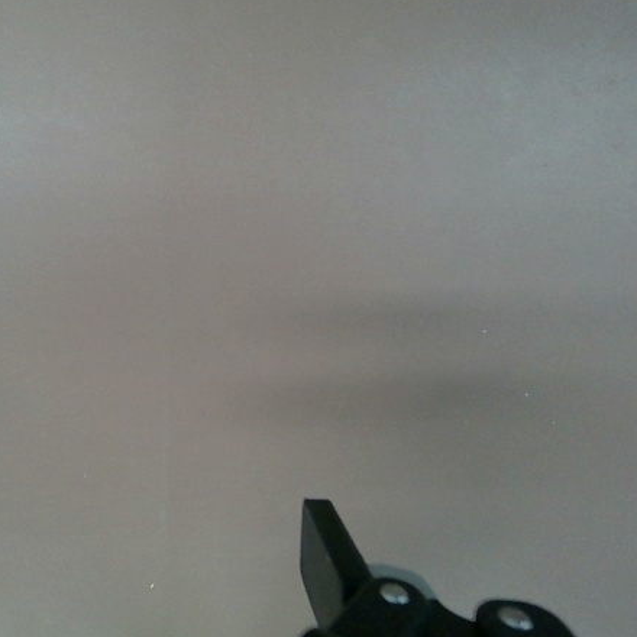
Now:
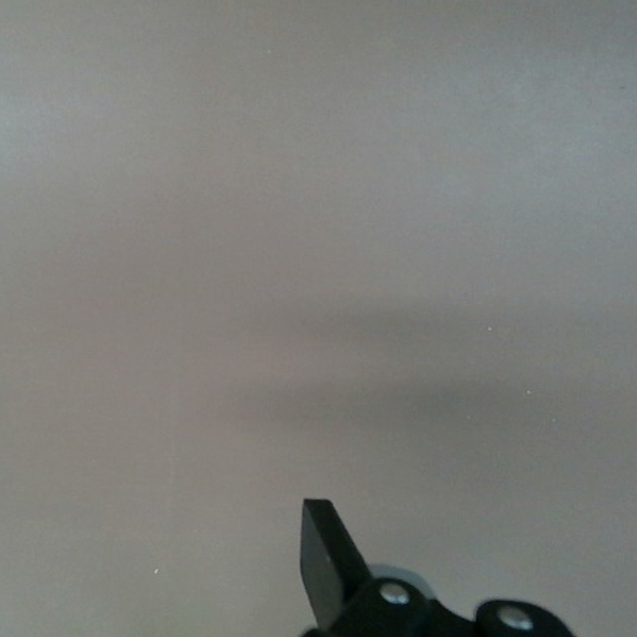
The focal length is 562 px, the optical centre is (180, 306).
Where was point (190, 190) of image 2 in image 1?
[173, 198]
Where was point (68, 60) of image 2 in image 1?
[46, 69]
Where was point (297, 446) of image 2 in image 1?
[290, 455]
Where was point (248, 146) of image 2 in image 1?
[231, 152]
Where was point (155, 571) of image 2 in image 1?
[151, 583]
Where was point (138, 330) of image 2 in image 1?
[125, 342]
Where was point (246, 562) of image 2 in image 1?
[243, 572]
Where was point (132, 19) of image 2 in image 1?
[109, 26]
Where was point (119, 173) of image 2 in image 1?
[101, 182]
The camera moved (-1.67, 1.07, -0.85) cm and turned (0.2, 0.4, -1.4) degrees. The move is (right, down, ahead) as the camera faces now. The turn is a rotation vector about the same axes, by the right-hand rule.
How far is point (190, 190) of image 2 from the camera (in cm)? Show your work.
In image 1: (173, 198)
Lens distortion: small
Without the rotation = (173, 198) rotated by (-0.2, -0.4, 1.4) degrees = (172, 200)
Shift in x = 172 - 190 = -18 px
Pixels from centre = 172 - 180 = -8 px
Depth = (focal length * move right - pixels from centre * move ahead) / shift = (562 * (-1.67) - (-8) * (-0.85)) / (-18) = (-938.54 - 6.8) / (-18) = -945.34 / (-18) = 52.5 cm
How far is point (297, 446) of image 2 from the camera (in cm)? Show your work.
In image 1: (290, 455)
Lens distortion: small
Without the rotation = (290, 455) rotated by (-0.2, -0.4, 1.4) degrees = (282, 459)
Shift in x = 282 - 297 = -15 px
Pixels from centre = 282 - 180 = 102 px
Depth = (focal length * move right - pixels from centre * move ahead) / shift = (562 * (-1.67) - 102 * (-0.85)) / (-15) = (-938.54 - (-86.7)) / (-15) = -851.84 / (-15) = 56.8 cm
